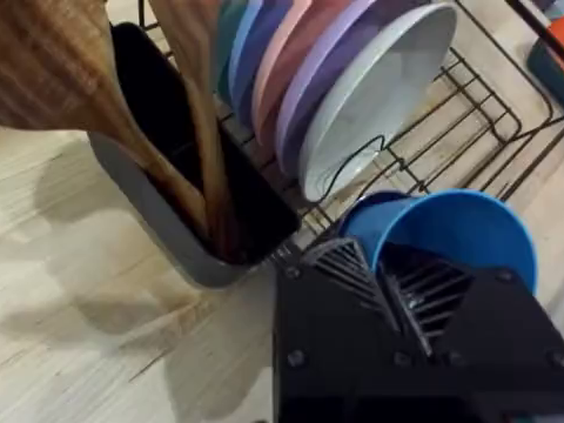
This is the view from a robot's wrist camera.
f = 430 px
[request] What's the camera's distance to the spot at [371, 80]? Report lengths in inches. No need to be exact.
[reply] roughly 13 inches
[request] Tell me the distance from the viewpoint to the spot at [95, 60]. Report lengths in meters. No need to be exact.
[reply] roughly 0.17 meters
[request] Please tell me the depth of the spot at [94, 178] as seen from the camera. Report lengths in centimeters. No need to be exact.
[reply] roughly 34 centimeters
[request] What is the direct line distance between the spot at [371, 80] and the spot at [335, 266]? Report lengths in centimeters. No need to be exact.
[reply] roughly 22 centimeters
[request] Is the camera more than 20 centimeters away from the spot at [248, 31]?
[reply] yes
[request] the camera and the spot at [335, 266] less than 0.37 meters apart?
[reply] yes
